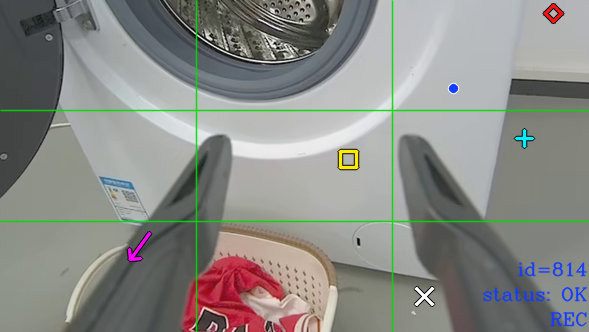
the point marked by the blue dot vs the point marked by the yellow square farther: the point marked by the yellow square
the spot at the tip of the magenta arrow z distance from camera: 7.9 centimetres
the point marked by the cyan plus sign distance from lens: 89.8 centimetres
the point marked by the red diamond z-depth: 87.4 centimetres
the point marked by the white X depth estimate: 65.4 centimetres
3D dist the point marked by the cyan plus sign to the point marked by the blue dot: 57.5 centimetres
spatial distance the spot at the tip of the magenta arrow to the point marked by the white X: 64.1 centimetres
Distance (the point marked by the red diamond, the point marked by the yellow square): 67.2 centimetres
